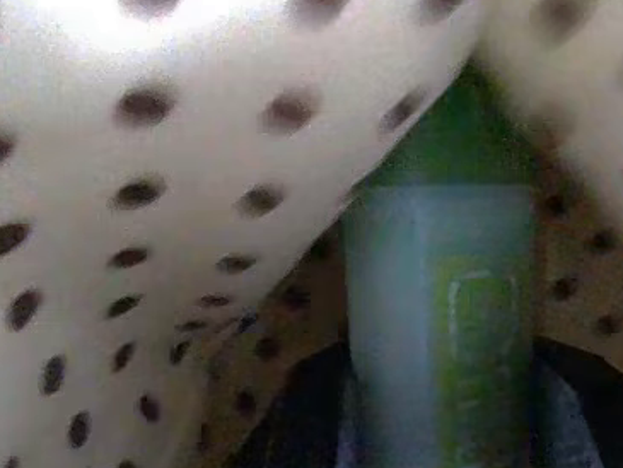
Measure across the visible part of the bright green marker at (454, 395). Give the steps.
Real size ≈ 2.3 cm
Opposite edges: (345, 395), (526, 395)
Size in the image = 526 − 345 = 181 px
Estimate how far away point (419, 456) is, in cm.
8.4
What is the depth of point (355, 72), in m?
0.061
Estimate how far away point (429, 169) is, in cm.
7.4
